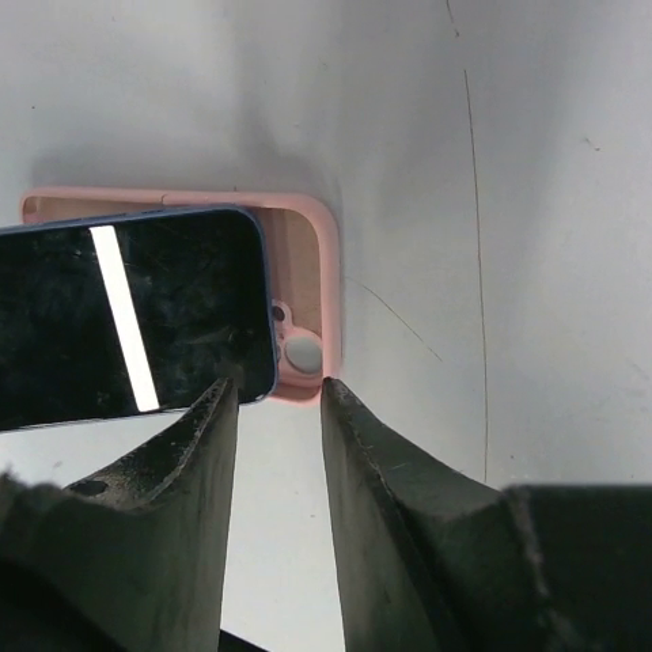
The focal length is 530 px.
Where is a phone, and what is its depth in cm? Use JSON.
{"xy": [103, 318], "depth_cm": 17.9}
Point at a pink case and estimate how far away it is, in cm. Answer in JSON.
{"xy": [299, 227], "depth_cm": 17.1}
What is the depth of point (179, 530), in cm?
6.7
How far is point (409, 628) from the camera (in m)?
0.060
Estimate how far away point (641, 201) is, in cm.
13.0
